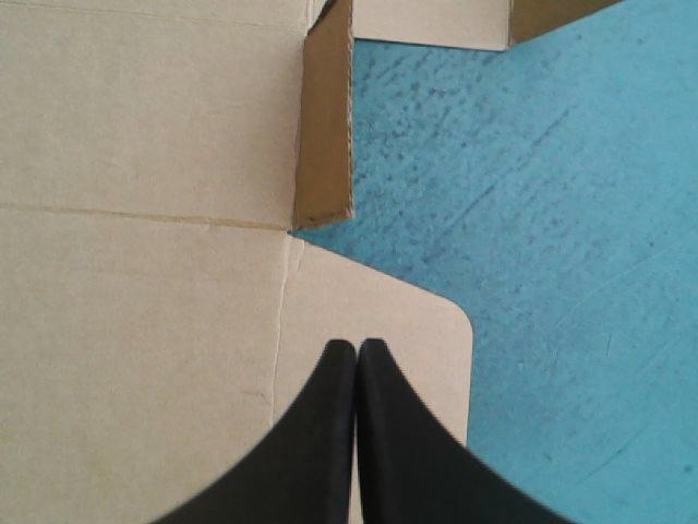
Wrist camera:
In camera coordinates, the teal-green cover at pixel (524, 218) has a depth of 27.9 cm.
Measured from the camera, the surface at (486, 168) is 27.8 cm away.
The 3D distance between the surface at (289, 170) and the teal-green cover at pixel (524, 218) comes to 12.3 cm.
